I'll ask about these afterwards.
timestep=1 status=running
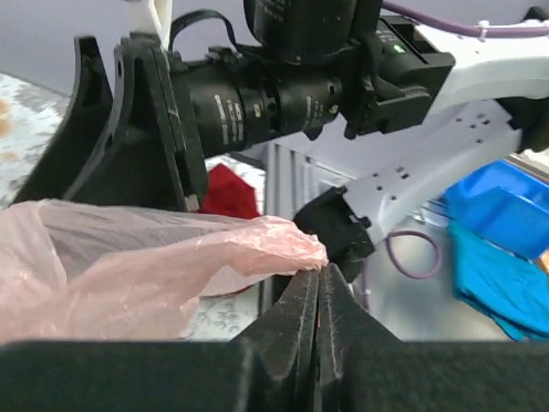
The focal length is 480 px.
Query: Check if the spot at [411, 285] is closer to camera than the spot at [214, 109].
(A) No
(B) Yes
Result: A
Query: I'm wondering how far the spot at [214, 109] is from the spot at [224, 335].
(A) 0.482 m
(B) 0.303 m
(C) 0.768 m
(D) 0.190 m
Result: B
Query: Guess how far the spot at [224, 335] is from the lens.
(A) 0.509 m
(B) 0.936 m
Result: A
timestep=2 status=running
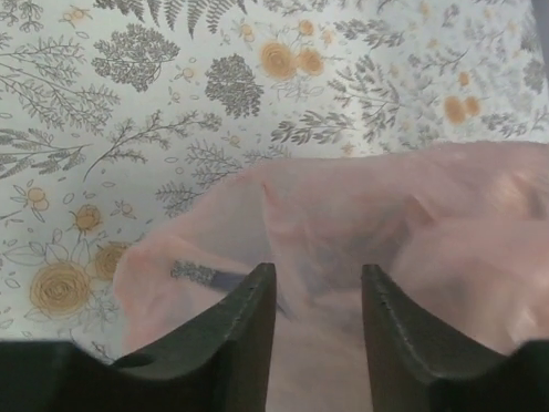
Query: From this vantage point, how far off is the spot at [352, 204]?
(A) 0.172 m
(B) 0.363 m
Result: A
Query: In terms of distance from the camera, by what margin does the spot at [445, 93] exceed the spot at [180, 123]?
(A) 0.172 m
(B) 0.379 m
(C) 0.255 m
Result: A
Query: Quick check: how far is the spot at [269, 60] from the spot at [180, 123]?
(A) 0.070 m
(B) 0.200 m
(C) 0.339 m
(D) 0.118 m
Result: D
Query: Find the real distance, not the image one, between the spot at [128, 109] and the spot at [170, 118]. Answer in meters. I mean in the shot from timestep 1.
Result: 0.018 m
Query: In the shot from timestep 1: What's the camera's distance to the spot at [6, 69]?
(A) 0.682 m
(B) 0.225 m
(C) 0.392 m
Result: A
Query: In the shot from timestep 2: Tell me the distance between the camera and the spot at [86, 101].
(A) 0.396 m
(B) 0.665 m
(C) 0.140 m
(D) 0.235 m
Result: A
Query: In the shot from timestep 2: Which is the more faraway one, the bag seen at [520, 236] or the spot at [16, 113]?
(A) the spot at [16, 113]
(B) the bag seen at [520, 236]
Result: A
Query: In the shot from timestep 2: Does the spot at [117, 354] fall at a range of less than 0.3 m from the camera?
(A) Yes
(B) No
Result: B
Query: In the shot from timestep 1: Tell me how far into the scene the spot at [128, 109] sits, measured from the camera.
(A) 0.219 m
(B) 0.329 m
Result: A
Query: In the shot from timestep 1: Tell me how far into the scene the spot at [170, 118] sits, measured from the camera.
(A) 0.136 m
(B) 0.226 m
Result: B
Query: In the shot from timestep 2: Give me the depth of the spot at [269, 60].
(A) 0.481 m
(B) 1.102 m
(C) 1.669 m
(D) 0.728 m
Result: A
